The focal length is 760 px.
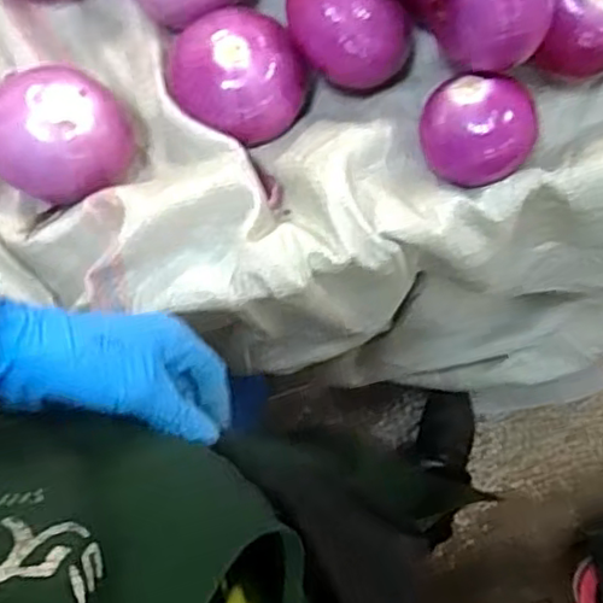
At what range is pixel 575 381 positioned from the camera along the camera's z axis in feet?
4.347

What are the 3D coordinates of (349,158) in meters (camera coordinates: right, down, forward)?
(0.032, -0.095, 0.503)

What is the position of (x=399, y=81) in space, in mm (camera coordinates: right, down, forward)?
(70, -157, 538)

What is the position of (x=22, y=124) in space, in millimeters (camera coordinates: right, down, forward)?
(-176, -112, 499)

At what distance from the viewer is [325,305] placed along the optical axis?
0.544 m

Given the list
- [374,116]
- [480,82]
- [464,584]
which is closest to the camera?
[480,82]

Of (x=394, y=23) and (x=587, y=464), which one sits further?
(x=587, y=464)

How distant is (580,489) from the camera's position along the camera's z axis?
1.293 m

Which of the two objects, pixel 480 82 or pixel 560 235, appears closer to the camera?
pixel 480 82

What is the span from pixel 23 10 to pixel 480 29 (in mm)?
354

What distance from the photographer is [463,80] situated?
0.478 metres

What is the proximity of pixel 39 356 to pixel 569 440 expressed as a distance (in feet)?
3.722

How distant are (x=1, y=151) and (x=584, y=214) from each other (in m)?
0.390

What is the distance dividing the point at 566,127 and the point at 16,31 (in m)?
0.410

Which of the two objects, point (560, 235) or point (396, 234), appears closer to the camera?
point (396, 234)

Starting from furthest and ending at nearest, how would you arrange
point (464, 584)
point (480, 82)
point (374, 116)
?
point (464, 584) > point (374, 116) > point (480, 82)

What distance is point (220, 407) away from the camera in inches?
18.41

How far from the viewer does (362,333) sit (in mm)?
632

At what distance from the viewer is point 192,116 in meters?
0.528

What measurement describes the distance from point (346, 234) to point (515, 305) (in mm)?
439

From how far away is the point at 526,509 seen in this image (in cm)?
129.1

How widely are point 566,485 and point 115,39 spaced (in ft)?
3.500

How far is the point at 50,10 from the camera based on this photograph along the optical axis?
0.594m
